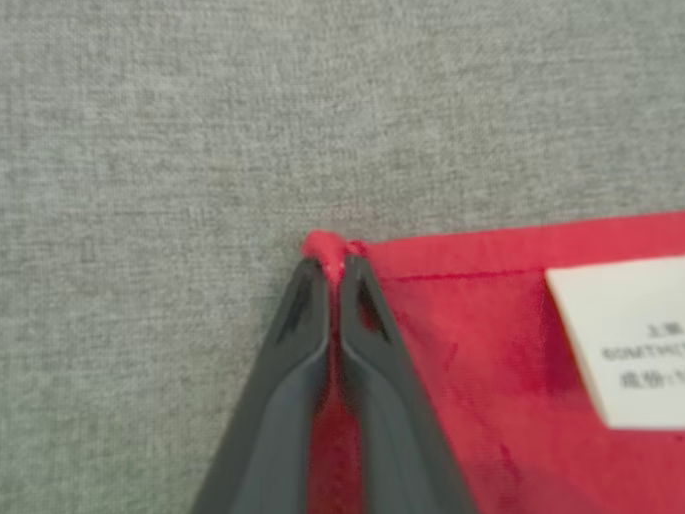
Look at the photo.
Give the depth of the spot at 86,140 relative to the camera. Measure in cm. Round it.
8 centimeters
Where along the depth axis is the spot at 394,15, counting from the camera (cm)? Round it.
10 centimeters
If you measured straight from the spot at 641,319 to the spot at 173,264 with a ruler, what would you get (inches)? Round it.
3 inches
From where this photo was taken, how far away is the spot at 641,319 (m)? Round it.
0.08 meters
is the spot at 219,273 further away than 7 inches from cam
no
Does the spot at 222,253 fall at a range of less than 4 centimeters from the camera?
no
